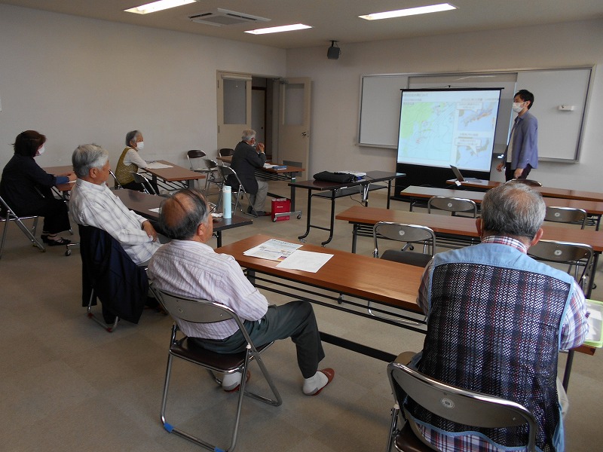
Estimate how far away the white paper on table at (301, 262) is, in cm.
222.7
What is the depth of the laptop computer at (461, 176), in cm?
476.2
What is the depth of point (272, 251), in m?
2.389
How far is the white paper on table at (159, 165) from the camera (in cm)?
574.4
